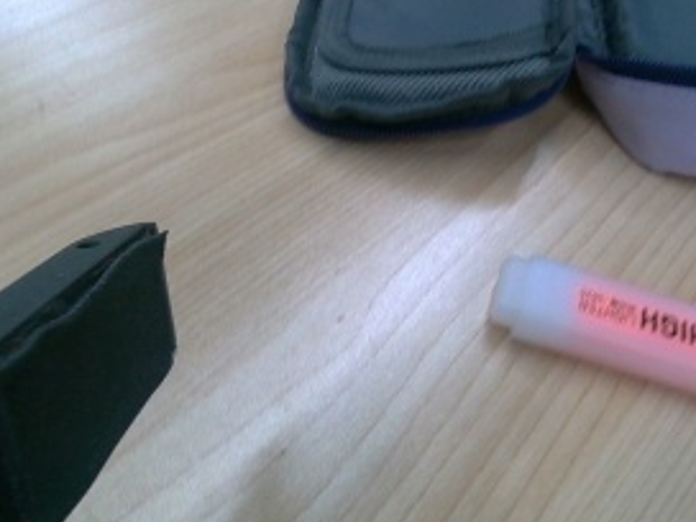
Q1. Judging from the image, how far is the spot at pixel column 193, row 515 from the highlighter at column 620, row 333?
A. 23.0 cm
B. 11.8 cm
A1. B

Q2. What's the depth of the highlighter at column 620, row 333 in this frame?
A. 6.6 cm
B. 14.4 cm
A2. B

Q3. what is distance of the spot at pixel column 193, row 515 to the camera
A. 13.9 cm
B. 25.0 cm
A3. A

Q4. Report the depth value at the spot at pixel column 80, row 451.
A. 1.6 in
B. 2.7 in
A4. B

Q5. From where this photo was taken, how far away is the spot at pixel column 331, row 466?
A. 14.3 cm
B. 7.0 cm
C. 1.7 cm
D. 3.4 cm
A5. A

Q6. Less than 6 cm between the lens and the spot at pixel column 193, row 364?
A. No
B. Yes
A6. A

